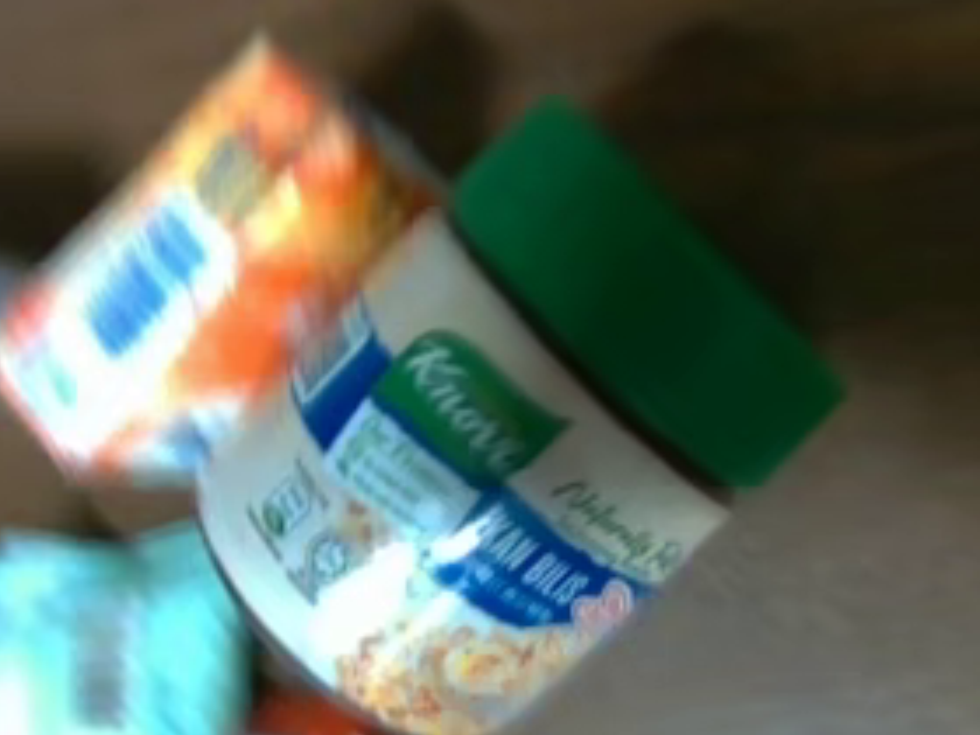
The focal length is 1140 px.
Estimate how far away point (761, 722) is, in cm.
20.6
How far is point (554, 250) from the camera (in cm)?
15.0
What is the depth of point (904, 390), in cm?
20.0
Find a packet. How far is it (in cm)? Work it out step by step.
Position in the image: (166, 313)
Endpoints: (47, 446), (354, 115)
Apparent size = √((354 − 47)² + (446 − 115)²) = 451 px
Real size ≈ 7.5 cm
Depth = focal length × real size / apparent size = 1140 × 7.5 / 451 = 19.0 cm
